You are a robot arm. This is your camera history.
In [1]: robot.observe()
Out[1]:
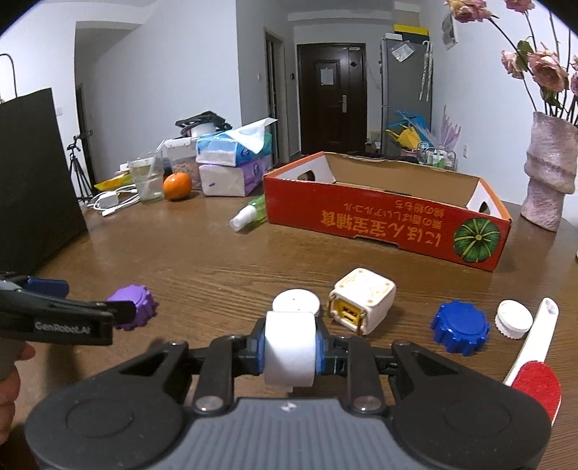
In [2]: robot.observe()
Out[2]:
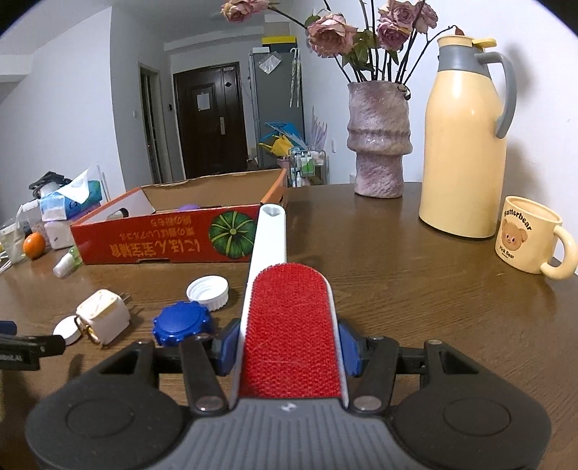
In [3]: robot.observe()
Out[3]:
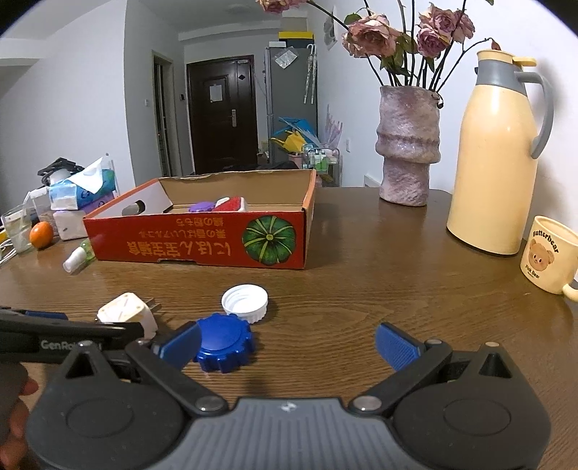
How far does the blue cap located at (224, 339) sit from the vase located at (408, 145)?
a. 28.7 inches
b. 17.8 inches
b
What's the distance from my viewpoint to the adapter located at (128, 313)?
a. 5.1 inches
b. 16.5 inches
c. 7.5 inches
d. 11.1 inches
c
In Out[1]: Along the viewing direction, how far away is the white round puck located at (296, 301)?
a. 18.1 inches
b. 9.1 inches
b
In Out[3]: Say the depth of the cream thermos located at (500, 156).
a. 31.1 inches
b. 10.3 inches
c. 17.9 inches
b
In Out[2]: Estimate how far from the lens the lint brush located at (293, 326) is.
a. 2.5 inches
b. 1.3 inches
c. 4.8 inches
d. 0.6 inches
c
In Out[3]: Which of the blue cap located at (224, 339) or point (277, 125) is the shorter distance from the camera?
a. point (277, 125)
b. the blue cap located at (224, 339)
b
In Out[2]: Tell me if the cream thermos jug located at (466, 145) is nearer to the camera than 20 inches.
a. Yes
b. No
a
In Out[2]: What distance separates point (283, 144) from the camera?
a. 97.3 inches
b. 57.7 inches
a
